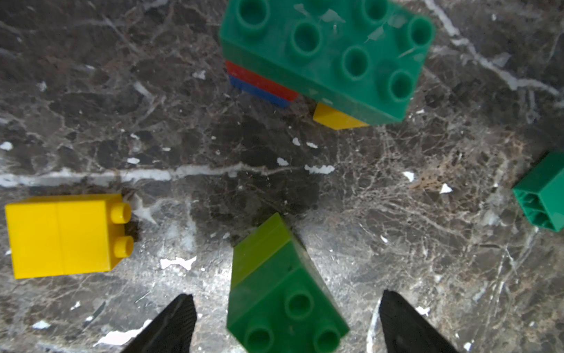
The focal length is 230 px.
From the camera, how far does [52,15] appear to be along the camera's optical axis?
4.15 inches

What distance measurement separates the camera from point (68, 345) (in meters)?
0.126

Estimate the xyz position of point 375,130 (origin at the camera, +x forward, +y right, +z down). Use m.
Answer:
(0.137, 0.055, -0.026)

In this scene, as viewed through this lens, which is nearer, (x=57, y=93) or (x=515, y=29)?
(x=57, y=93)

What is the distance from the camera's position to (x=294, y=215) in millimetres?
136

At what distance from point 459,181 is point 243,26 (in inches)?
6.30

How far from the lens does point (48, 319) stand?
12.3cm

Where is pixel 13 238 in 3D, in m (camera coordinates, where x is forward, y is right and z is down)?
(0.102, -0.116, 0.025)

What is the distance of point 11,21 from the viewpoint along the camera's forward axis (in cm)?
10.3

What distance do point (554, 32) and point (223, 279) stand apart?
256 millimetres

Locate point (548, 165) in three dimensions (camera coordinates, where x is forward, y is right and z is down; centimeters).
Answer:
(15.2, 17.7, -0.7)

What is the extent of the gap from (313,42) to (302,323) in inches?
3.23

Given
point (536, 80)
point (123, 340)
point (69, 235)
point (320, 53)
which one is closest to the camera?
point (320, 53)

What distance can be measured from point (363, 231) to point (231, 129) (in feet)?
0.320

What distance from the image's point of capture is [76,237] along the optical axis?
10.5 centimetres

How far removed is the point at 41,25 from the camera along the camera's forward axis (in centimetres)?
10.5

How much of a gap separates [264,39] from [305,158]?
0.074 metres

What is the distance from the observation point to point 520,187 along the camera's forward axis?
0.154 metres

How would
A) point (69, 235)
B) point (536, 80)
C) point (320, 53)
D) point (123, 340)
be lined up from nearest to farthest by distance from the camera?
1. point (320, 53)
2. point (69, 235)
3. point (123, 340)
4. point (536, 80)

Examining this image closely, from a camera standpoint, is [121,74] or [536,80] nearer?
[121,74]

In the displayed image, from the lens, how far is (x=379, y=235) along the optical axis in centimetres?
14.7

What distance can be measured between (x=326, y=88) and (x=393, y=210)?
0.338 ft

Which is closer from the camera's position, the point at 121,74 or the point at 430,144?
the point at 121,74
